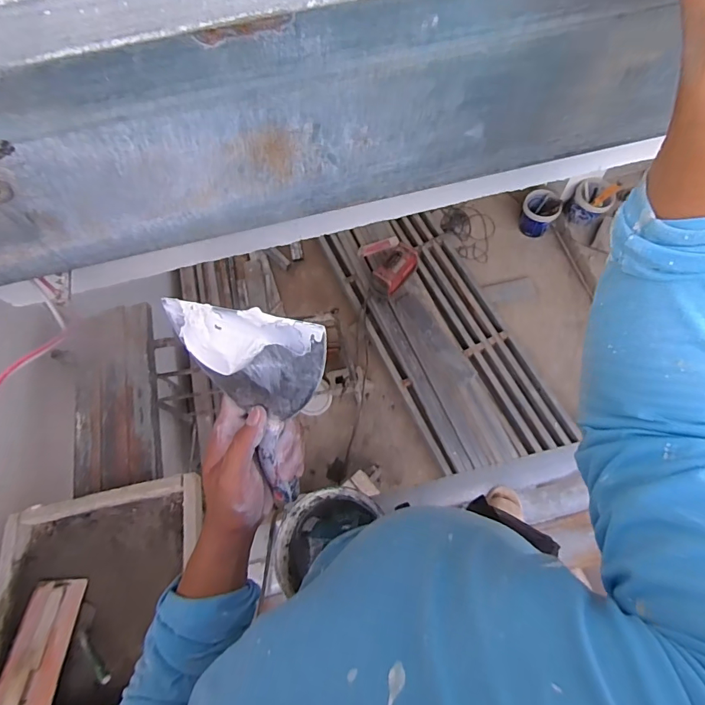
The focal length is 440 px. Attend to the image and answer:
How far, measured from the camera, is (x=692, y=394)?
25.6 centimetres

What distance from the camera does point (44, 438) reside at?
1655 mm

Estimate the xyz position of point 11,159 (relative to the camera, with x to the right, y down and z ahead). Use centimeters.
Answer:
(-18.4, -10.5, 24.4)

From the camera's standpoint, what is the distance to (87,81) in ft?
0.701

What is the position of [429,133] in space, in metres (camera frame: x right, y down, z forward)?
(0.052, -0.147, 0.286)

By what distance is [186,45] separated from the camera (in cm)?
20.9

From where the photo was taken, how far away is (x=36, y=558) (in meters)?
1.475

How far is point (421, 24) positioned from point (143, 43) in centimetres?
13.6

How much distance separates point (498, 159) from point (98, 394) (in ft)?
6.114

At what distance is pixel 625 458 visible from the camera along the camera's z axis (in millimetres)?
281

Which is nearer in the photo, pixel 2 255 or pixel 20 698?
pixel 2 255

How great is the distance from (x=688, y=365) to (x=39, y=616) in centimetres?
177.9

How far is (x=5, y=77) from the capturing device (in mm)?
206

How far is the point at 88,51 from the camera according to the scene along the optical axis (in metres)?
0.203

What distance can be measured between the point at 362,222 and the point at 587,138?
215mm

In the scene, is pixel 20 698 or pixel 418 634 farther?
pixel 20 698

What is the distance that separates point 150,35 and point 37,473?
184.4 centimetres

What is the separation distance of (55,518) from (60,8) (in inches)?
67.38

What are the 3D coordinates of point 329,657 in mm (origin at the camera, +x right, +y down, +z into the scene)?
(-12, 171, 254)

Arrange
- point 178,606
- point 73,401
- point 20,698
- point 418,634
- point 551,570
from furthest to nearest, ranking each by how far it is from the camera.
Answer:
point 73,401 > point 20,698 > point 178,606 > point 551,570 > point 418,634

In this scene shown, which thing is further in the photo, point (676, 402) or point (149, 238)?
point (149, 238)

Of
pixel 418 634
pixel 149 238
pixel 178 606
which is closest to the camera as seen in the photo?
pixel 418 634

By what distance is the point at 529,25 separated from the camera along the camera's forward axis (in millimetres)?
232
